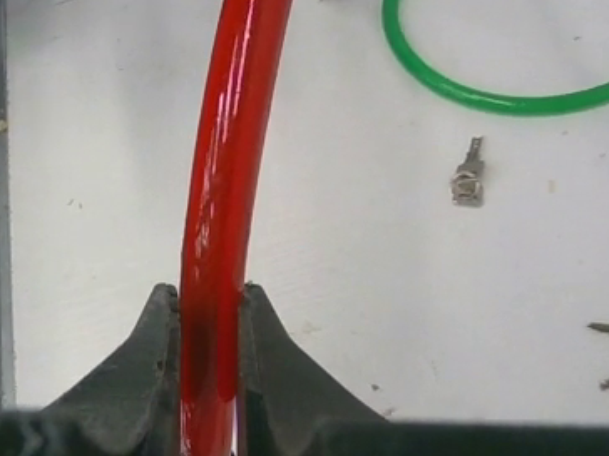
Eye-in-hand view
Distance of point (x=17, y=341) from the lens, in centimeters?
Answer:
around 43.0 cm
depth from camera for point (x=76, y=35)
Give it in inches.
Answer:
around 21.2 in
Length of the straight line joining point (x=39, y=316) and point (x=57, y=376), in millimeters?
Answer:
around 47 mm
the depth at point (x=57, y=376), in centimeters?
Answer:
around 41.7 cm
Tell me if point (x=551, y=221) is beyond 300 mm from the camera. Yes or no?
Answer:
yes
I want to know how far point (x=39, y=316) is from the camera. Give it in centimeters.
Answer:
around 43.7 cm
